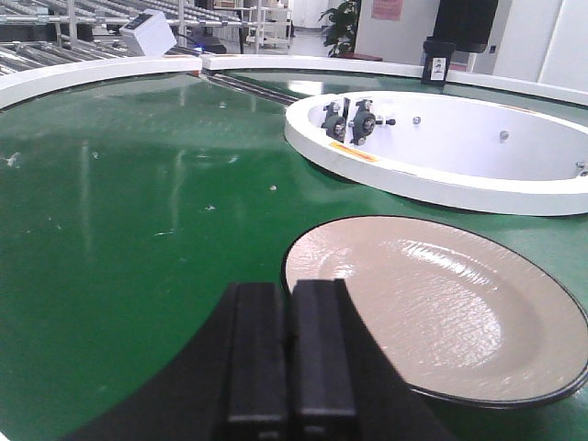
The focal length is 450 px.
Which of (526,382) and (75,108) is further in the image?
(75,108)

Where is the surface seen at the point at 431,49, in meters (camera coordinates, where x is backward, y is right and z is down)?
(-1.829, 0.594, -0.609)

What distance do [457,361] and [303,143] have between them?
0.441 m

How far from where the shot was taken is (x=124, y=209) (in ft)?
1.399

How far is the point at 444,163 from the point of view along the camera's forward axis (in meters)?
1.222

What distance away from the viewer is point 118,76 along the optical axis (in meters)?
1.248

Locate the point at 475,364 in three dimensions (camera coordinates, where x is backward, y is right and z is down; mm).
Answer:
(-288, 121, 103)

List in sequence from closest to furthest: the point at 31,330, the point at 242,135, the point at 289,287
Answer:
the point at 31,330
the point at 289,287
the point at 242,135

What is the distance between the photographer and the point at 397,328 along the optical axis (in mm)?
318

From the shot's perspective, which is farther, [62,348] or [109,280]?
[109,280]

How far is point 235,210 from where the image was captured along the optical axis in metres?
0.469

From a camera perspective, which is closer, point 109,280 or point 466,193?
point 109,280

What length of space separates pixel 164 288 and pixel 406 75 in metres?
1.484

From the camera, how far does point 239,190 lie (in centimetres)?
48.8

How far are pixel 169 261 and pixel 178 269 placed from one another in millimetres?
11

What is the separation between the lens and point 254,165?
0.589 metres

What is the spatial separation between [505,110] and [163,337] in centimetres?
104.3

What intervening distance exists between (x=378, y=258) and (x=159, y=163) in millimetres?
291

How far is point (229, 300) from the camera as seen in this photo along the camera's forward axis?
107 millimetres

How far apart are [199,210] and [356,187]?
0.688ft

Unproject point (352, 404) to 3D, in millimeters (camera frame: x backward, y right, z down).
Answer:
(-77, 12, 34)

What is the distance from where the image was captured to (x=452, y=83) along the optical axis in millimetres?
1863

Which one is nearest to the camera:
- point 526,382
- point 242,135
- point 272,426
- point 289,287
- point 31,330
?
point 272,426
